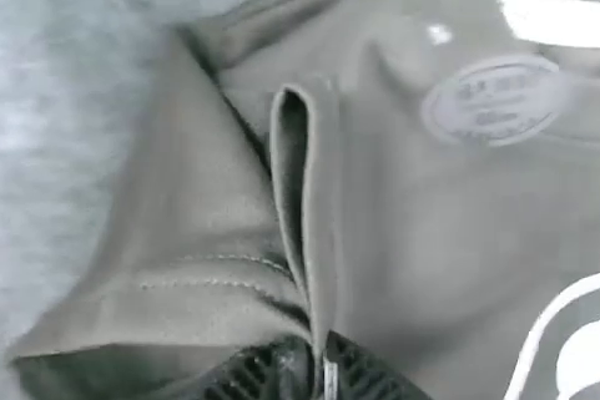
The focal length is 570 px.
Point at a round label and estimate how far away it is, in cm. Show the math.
Position in the image: (489, 99)
Endpoints: (425, 126), (566, 80)
Size in pixels = √((566 - 425)² + (126 - 80)²) = 148 px
Physical size ≈ 4.3 cm
Distance = focal length × physical size / size in pixels = 570 × 4.3 / 148 = 16.6 cm
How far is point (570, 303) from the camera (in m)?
0.18
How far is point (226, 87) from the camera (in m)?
0.15
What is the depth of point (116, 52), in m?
0.16
